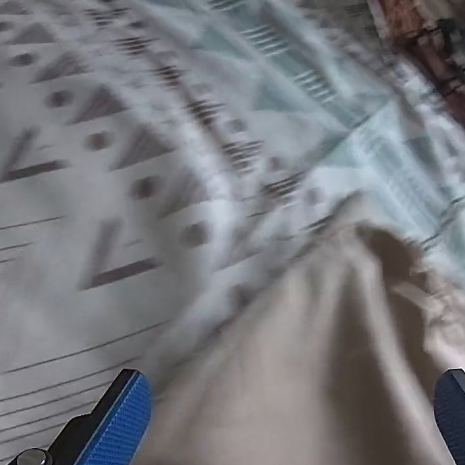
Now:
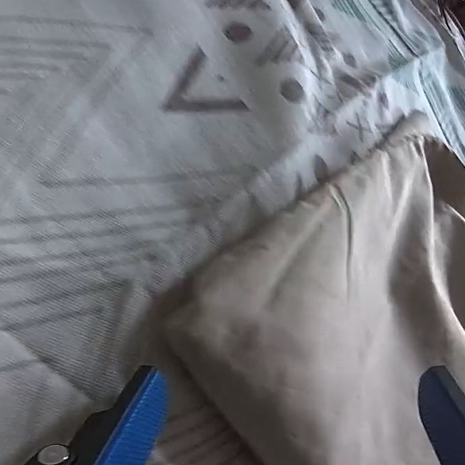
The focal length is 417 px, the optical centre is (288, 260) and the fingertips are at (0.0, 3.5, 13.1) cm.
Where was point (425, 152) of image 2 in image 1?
[360, 239]
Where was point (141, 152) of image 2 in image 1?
[70, 331]
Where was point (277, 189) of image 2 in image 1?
[186, 335]
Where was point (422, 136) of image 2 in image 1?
[352, 225]
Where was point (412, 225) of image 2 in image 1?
[349, 319]
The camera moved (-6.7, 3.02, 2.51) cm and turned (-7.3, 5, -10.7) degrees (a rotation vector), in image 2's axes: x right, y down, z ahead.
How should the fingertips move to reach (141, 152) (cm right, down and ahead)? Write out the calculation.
Same point in image 1: (70, 331)
Lens distortion: too large to triangulate
Depth by eye ≈ 14.3 cm
Right of the camera ≈ -5.4 cm
Down from the camera ≈ -4.0 cm
Offset = (right, down, depth) - fingertips = (-5.4, -4.0, 14.3) - (0.0, 3.5, 13.1) = (-5.4, -7.5, 1.2) cm
Between the fingers? no
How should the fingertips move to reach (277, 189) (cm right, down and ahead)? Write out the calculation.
Same point in image 1: (186, 335)
Lens distortion: small
Without the rotation = (186, 335) rotated by (7.3, -5, 10.7) degrees = (141, 259)
Parallax in x = 141 - 277 = -136 px
Pixels from centre = 141 - 288 = -147 px
Depth = (focal length · move right - pixels from centre · move ahead) / parallax = (417 · (-6.7) - (-147) · 2.51) / (-136) = (-2793.9 - (-368.97)) / (-136) = -2424.93 / (-136) = 17.8 cm
Right of the camera = (x - centre x) · depth / focal length = (277 - 288) · 17.8 / 417 = -0.5 cm
Down from the camera = (y - centre y) · depth / focal length = (189 - 260) · 17.8 / 417 = -3.0 cm
Offset = (right, down, depth) - fingertips = (-0.5, -3.0, 17.8) - (0.0, 3.5, 13.1) = (-0.5, -6.5, 4.7) cm
Between the fingers? no
